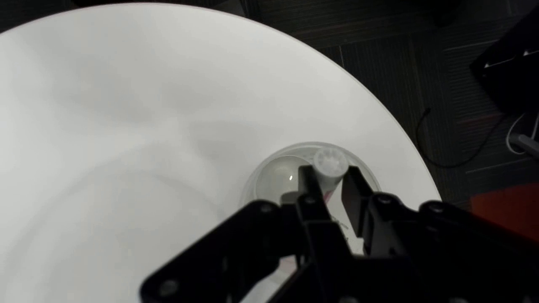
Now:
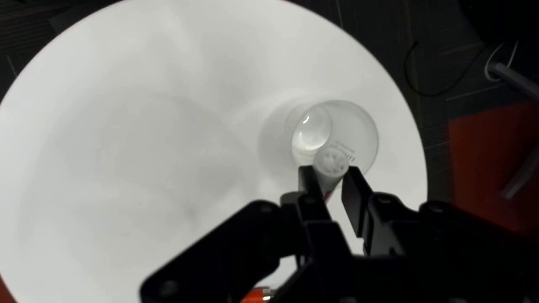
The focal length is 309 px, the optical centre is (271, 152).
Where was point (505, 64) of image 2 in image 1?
[528, 135]
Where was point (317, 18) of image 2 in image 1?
[302, 46]
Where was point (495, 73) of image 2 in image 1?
[518, 145]
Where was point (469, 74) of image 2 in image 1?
[489, 146]
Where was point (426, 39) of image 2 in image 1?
[439, 107]
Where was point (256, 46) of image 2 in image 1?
[220, 78]
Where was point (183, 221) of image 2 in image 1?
out of view
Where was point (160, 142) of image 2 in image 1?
[78, 199]
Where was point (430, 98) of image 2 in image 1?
[447, 169]
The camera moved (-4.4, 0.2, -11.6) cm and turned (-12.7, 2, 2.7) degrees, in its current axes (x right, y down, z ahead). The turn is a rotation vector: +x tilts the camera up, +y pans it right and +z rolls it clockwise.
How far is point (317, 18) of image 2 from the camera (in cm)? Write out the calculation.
Match in image 1: (302, 46)
Lens distortion: small
Corrected for the turn = (302, 46) rotated by (12.7, -2, -2.7) degrees = (287, -39)
Disparity in y = -39 - 18 = -57 px
Pixels from centre = -39 - 152 = -191 px
Depth = (focal length * move down - pixels from centre * move ahead) / disparity = (309 * 0.2 - (-191) * (-11.6)) / (-57) = (61.8 - 2215.6) / (-57) = -2153.8 / (-57) = 37.8 cm
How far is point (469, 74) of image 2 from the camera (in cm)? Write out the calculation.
Match in image 1: (489, 146)
Lens distortion: small
Corrected for the turn = (489, 146) rotated by (12.7, -2, -2.7) degrees = (478, 67)
Disparity in x = 478 - 469 = 9 px, too small to triangulate
Estimated depth ~ 120.8 cm
